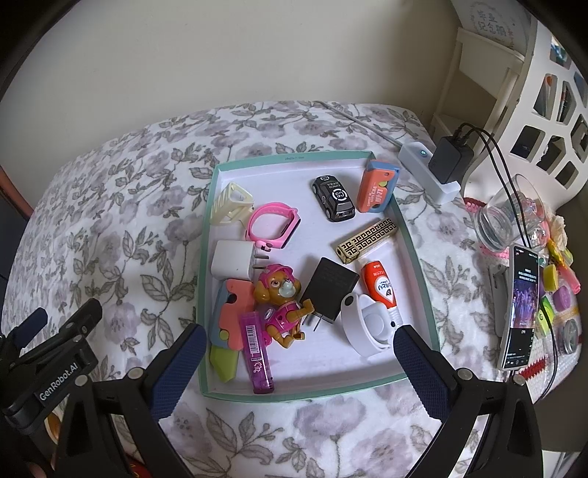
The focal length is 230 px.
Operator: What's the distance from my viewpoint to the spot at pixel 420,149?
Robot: 303 millimetres, roughly.
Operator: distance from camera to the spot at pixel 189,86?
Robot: I'd say 380 millimetres.
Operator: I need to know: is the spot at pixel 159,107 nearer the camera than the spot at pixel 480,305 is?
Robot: nope
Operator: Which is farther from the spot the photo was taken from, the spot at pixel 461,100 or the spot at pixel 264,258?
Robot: The spot at pixel 461,100, it's more distant.
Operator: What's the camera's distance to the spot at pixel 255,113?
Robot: The camera is 404 millimetres from the spot at pixel 255,113.
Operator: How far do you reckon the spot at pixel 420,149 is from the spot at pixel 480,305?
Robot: About 257 millimetres, straight-line.
